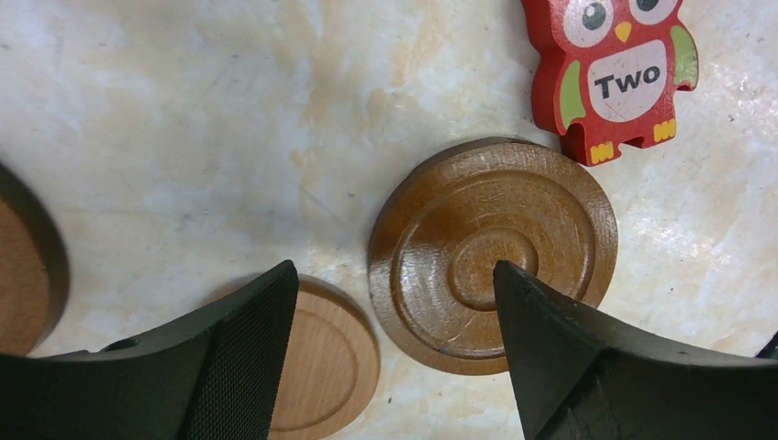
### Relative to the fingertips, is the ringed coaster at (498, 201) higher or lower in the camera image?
higher

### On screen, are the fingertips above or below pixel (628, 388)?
above

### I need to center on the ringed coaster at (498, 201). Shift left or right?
right

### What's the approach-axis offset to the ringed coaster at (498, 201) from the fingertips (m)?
0.027

